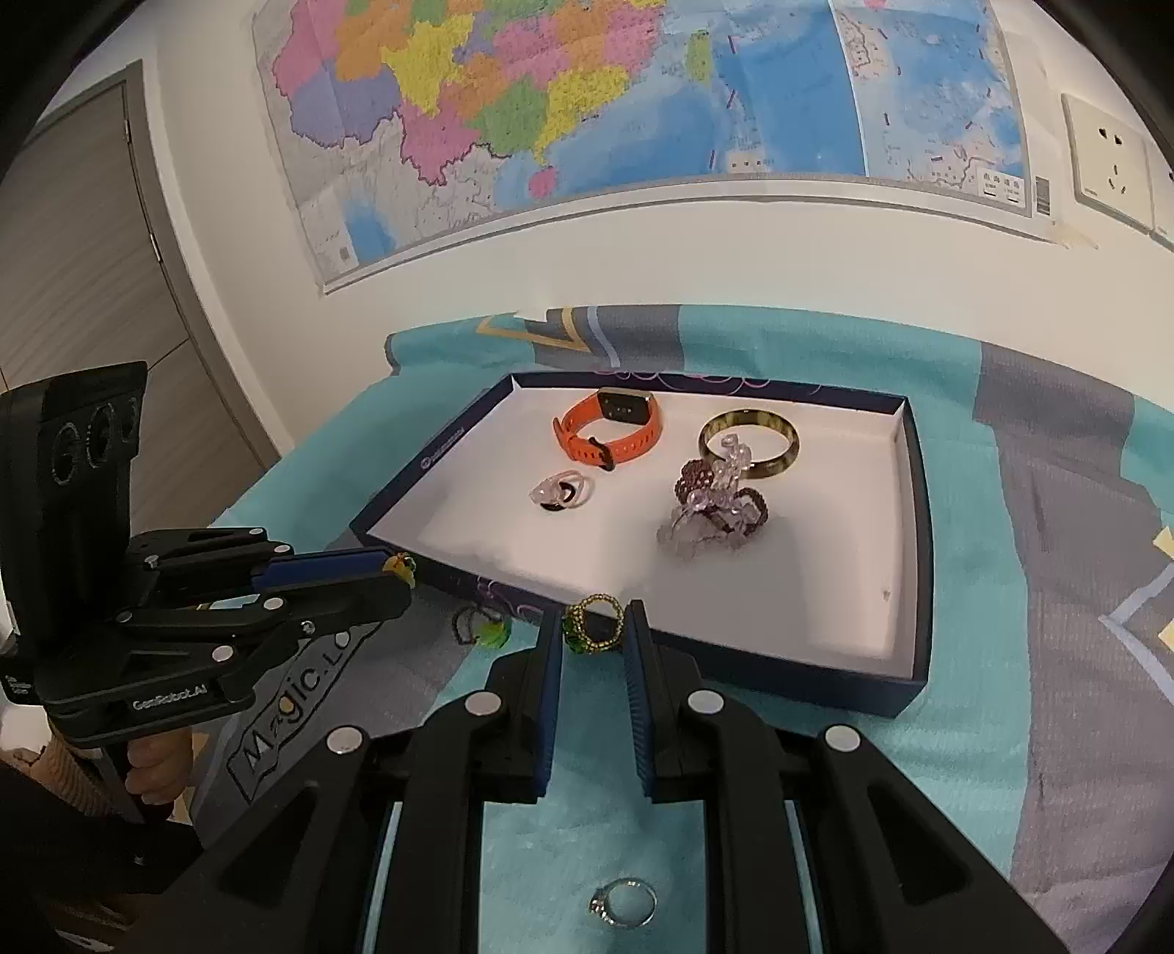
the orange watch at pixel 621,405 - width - 6.8 centimetres.
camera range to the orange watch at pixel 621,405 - 30.3 centimetres.
